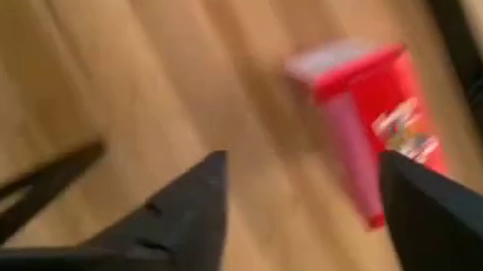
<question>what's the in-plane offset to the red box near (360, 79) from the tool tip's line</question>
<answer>2 cm right / 1 cm up</answer>
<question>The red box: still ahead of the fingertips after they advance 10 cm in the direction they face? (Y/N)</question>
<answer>N</answer>
